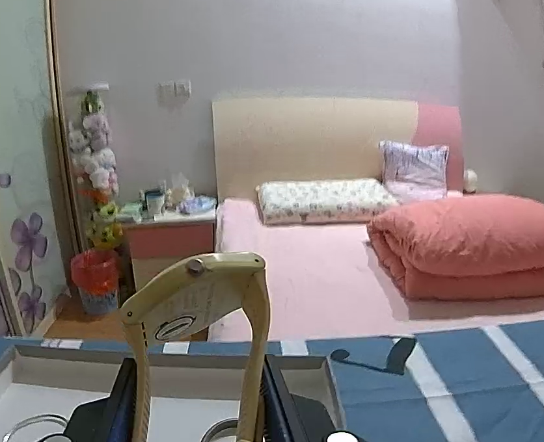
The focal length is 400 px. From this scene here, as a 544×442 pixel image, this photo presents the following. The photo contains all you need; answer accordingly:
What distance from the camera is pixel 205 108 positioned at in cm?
214.6

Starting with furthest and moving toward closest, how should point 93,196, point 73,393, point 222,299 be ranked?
1. point 93,196
2. point 73,393
3. point 222,299

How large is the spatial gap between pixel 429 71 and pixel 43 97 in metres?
2.214

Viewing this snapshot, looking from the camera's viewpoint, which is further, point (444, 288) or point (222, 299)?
point (444, 288)

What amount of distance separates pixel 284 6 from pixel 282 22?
10.3 cm

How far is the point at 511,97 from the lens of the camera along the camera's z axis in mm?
2270

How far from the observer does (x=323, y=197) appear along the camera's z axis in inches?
75.30

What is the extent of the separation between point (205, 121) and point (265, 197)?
1.955ft

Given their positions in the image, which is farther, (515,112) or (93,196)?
(515,112)

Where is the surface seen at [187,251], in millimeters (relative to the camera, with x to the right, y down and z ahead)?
(-419, 153, 1973)

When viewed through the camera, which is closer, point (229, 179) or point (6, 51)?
point (6, 51)

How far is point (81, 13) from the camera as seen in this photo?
1.918 meters

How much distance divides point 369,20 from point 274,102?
78.2cm

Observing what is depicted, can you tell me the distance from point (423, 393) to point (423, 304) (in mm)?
863

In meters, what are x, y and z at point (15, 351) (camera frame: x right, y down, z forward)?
(-0.266, 0.134, 0.343)

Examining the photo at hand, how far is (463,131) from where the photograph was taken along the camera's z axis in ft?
7.541

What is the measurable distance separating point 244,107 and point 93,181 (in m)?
0.901

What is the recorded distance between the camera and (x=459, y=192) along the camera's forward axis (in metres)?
2.231

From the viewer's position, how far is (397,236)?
1329 millimetres

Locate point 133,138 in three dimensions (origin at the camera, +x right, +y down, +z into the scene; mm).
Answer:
(-761, -478, 2142)

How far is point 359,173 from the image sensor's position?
2218mm

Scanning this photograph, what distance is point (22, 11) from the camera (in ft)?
5.134

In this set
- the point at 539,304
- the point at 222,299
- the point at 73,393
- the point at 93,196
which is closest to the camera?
the point at 222,299
